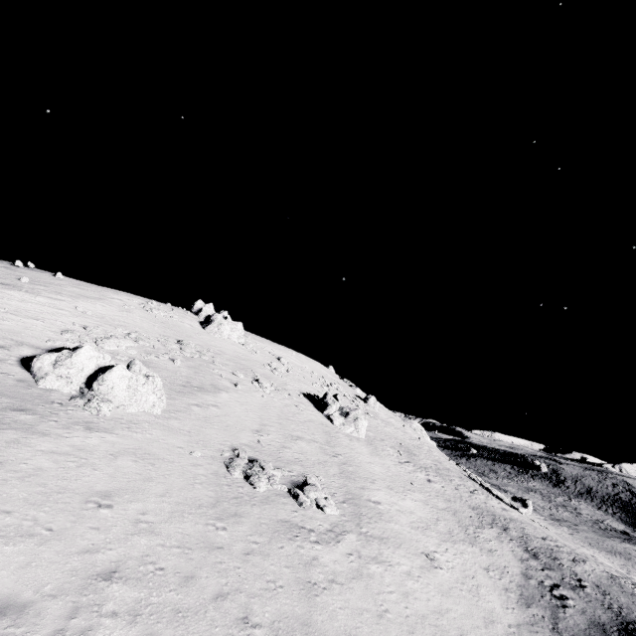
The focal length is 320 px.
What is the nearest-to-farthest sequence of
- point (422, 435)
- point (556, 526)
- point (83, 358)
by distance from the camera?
point (83, 358)
point (556, 526)
point (422, 435)

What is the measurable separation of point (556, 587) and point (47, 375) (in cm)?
3229

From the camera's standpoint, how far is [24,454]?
39.7ft

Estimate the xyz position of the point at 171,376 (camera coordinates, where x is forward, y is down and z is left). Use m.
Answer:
(26.22, 4.79, 12.09)

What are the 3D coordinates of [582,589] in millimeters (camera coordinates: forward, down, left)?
(19891, 17000, -16565)

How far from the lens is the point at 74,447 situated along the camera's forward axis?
44.6ft

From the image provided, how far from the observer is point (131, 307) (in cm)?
3872

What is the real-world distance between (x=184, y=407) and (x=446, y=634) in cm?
1834

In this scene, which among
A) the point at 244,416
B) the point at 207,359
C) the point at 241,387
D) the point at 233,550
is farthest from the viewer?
the point at 207,359

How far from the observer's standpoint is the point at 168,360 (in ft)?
95.6

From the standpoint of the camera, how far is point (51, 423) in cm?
1448

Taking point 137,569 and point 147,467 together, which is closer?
point 137,569

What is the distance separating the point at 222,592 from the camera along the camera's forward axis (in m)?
10.1

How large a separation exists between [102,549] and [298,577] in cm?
694

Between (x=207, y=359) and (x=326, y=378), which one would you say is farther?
(x=326, y=378)

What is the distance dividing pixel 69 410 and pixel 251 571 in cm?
1197

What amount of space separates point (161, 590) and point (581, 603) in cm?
2341

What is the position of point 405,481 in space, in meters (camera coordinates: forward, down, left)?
(28.98, 14.90, -8.02)

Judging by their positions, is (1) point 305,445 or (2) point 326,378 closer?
(1) point 305,445

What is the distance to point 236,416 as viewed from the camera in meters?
24.6

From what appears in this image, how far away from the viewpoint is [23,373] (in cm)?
1752

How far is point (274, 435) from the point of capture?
2467cm

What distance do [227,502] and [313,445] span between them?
12605 millimetres
